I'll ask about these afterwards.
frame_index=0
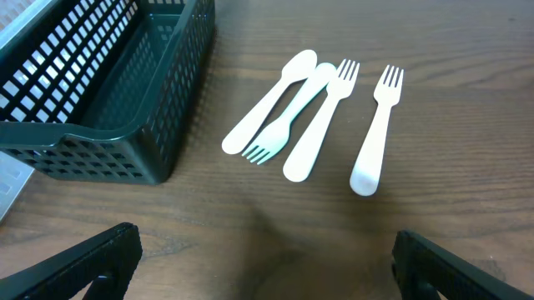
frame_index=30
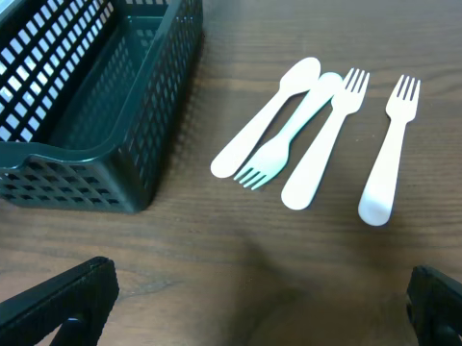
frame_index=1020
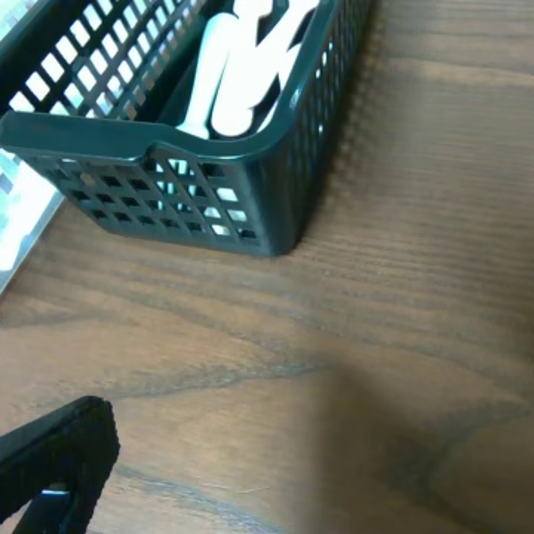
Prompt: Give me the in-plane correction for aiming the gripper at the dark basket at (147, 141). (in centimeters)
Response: 5.7 to the left, 4.5 up

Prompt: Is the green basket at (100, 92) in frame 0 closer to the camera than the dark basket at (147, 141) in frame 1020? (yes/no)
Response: No.

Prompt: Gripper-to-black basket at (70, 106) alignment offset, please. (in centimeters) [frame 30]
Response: 17.6 to the left, 0.8 up

